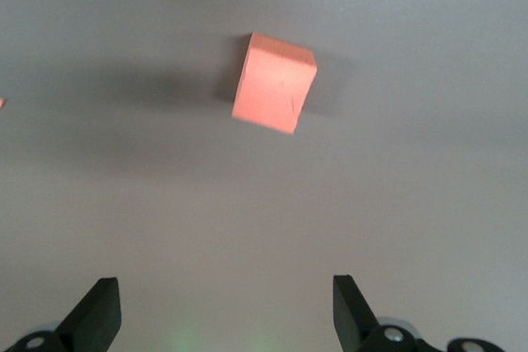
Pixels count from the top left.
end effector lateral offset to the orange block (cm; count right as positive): +3.2
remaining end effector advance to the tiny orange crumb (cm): 24.7
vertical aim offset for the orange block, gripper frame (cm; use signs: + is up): +8.9
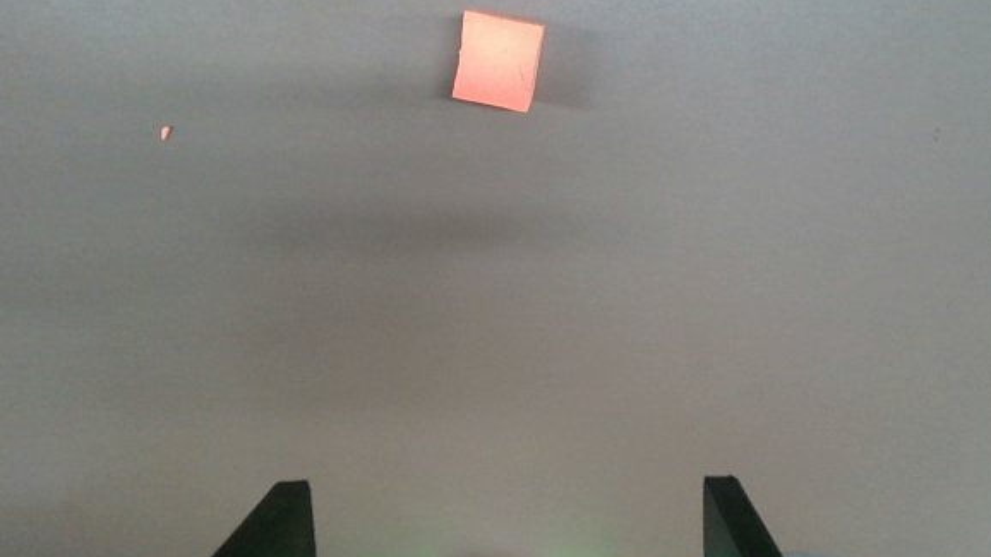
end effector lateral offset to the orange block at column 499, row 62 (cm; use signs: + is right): -2.5
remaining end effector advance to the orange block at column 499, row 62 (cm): 33.8
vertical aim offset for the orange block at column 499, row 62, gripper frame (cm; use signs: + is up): +15.5
